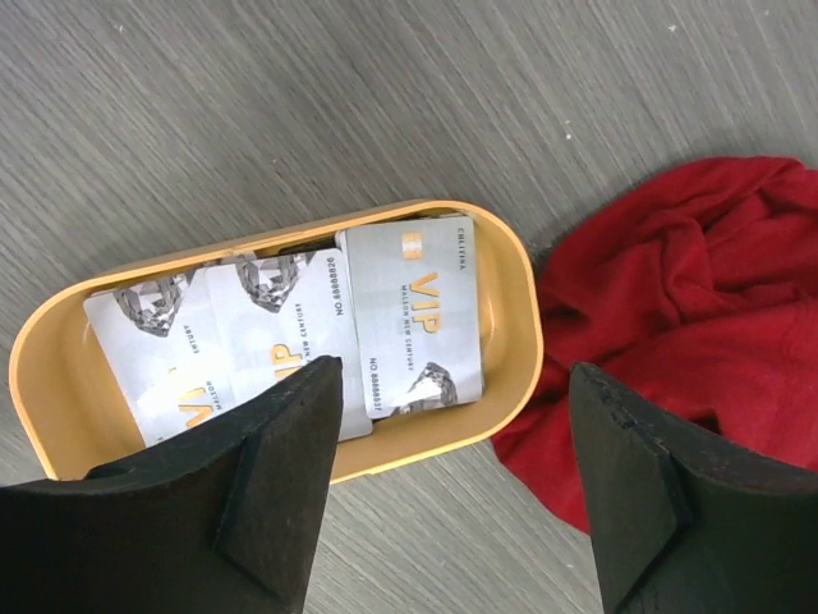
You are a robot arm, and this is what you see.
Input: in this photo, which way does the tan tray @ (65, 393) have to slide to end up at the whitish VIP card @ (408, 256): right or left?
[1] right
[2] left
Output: [1]
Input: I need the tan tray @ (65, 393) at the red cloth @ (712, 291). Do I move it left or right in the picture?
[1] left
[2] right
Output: [2]
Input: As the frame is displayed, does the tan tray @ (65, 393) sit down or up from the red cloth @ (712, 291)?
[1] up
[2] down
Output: [2]
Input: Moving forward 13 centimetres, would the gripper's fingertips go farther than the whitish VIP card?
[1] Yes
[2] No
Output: [1]
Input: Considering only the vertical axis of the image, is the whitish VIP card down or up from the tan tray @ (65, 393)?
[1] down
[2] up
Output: [2]
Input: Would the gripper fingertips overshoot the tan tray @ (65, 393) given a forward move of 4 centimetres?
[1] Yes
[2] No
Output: [1]
